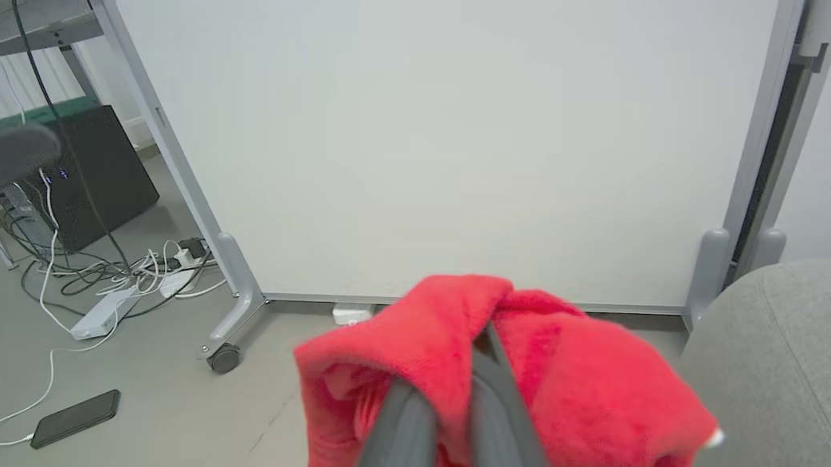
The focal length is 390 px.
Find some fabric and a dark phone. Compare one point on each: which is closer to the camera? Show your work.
Fabric: at (827, 365), depth: about 26.2 cm
Dark phone: at (80, 417), depth: about 75.9 cm
Compare the depths: 26.2 < 75.9
Closer: fabric
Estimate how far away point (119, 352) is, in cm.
93.4
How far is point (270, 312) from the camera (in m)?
0.979
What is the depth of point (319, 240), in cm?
78.9
